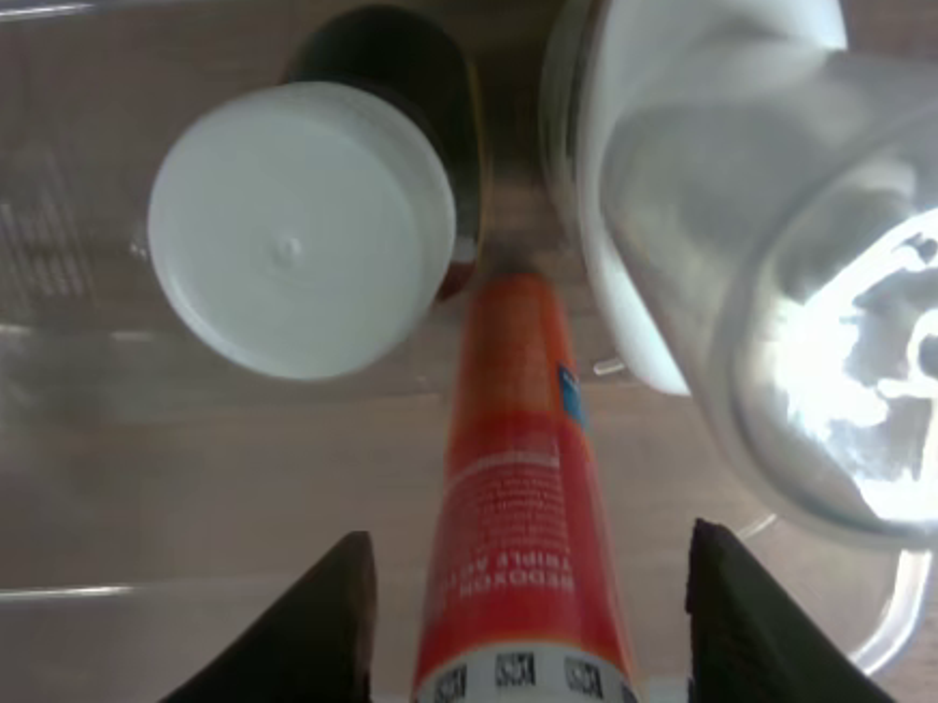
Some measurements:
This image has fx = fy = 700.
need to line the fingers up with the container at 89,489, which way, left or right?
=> left
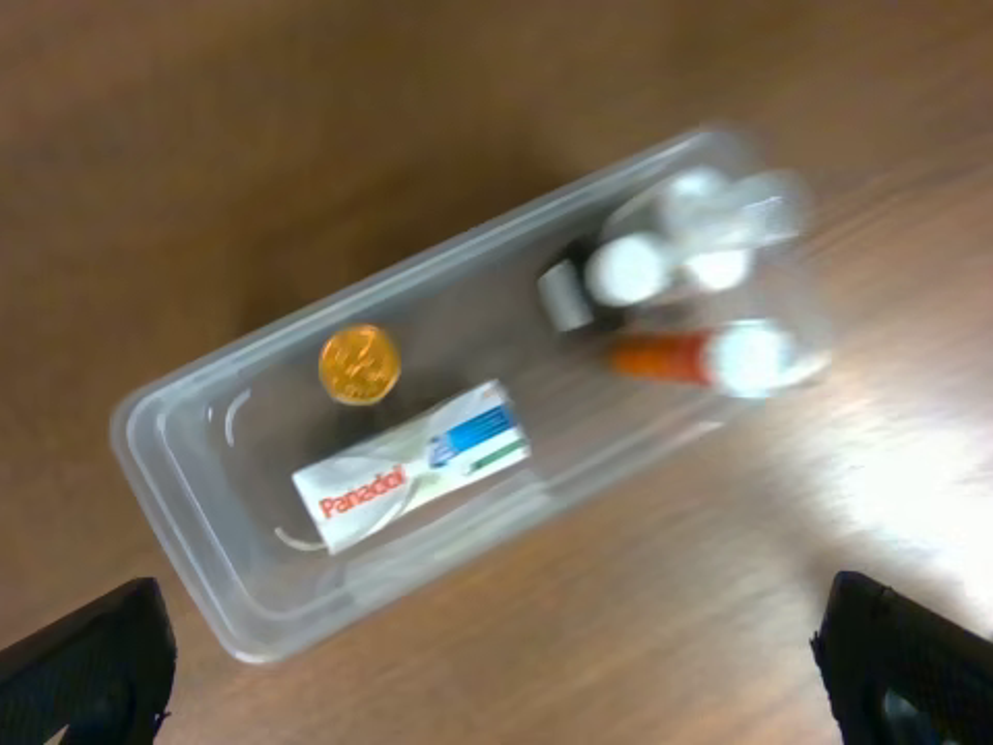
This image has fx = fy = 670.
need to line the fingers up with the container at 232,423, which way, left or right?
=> left
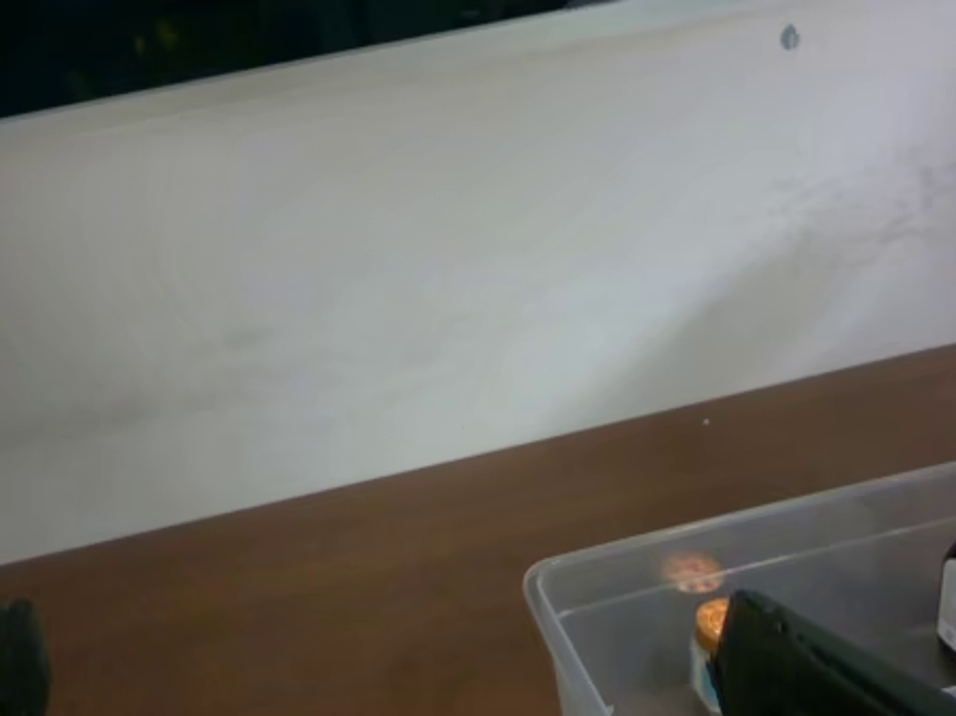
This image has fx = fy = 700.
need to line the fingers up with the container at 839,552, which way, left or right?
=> right
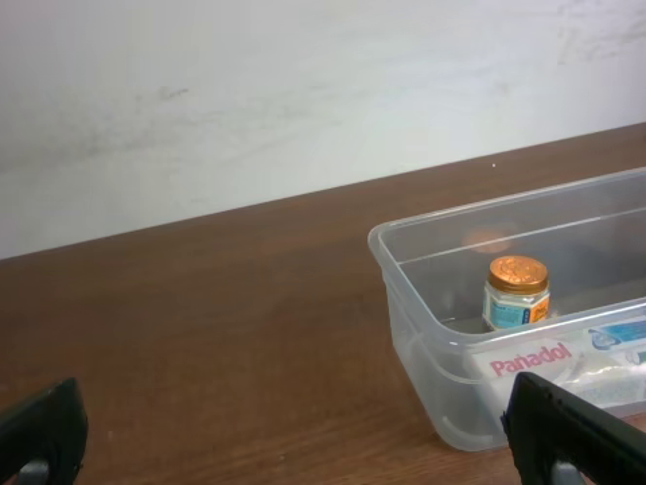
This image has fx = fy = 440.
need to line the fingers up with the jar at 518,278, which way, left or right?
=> right
